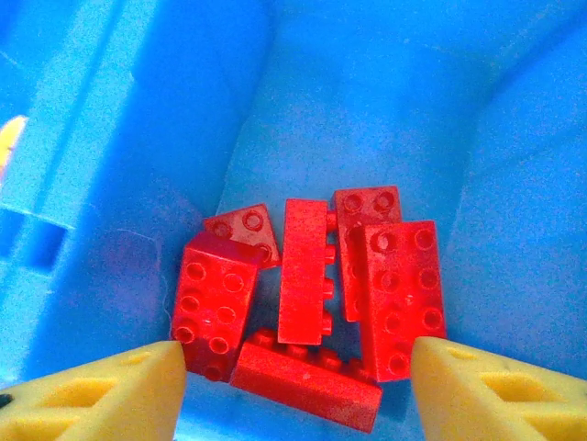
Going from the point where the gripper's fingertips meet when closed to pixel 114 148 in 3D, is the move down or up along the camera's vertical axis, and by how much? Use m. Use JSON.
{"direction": "up", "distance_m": 0.054}

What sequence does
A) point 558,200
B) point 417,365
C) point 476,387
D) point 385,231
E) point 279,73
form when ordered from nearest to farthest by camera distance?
1. point 476,387
2. point 417,365
3. point 558,200
4. point 385,231
5. point 279,73

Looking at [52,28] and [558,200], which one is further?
[52,28]

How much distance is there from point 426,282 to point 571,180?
62mm

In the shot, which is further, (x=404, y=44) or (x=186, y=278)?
(x=404, y=44)

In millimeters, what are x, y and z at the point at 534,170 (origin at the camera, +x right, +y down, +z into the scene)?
(92, -19, 137)

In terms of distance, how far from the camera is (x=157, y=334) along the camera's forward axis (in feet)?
0.495

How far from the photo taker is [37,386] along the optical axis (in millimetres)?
67

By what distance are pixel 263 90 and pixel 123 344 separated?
0.147 m

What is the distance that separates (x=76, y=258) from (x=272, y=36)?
0.544 feet

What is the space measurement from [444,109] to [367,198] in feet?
0.252

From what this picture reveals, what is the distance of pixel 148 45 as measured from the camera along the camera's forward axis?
0.093 metres

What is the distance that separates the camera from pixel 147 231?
0.120m

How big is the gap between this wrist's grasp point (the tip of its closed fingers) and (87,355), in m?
0.063

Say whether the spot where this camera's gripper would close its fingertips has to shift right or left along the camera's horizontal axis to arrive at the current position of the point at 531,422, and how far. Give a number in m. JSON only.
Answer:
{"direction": "right", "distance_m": 0.037}

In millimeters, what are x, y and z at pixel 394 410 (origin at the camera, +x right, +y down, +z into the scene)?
(51, 96, 181)

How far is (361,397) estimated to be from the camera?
6.00 inches

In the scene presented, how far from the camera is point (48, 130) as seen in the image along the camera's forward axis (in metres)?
0.088

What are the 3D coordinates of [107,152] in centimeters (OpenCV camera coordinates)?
(-4.7, -1.7, 8.9)

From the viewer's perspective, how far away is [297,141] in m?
0.200

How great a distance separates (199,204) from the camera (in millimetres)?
164

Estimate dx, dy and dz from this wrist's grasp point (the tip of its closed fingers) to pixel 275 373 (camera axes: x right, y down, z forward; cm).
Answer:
(-0.9, 3.0, 6.0)

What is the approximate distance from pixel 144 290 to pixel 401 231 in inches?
4.06

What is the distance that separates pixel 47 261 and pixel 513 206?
6.29 inches

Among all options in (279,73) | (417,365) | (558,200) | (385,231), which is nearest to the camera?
(417,365)

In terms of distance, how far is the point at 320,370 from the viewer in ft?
0.503

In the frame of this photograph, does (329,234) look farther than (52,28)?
No
